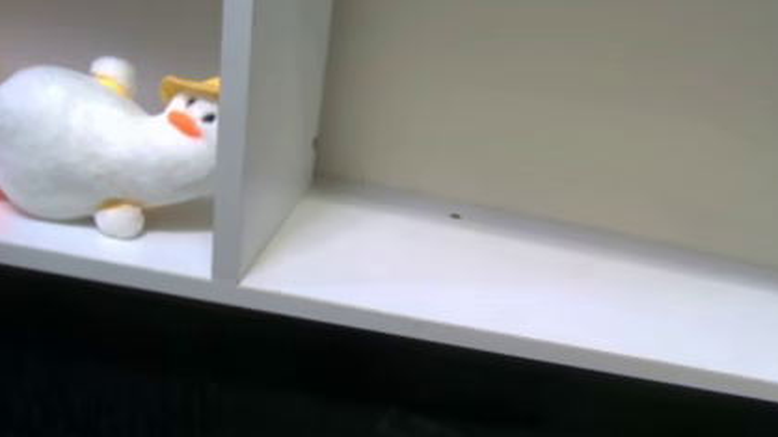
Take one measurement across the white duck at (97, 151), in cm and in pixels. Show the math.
Physical size ≈ 8.7 cm
Edge pixels: (80, 219), (122, 61)
Size in pixels = √((122 - 80)² + (219 - 61)²) = 163 px
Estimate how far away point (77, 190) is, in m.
0.300
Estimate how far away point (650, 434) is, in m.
0.418
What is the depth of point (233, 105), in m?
0.265
